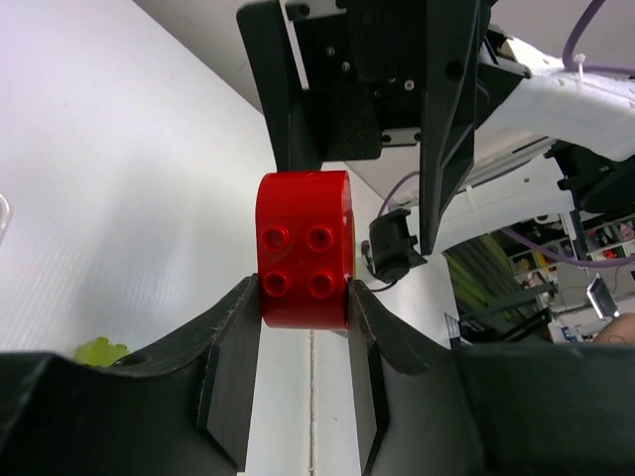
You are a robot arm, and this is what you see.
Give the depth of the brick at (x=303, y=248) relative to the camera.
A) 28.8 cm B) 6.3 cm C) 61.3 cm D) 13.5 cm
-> D
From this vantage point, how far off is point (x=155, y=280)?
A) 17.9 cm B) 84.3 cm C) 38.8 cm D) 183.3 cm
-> C
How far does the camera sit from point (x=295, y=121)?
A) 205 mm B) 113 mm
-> A
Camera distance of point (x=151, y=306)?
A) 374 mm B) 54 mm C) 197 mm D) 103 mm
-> A
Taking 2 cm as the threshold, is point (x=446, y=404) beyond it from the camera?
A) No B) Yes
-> B
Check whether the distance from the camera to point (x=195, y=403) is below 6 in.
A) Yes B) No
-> A
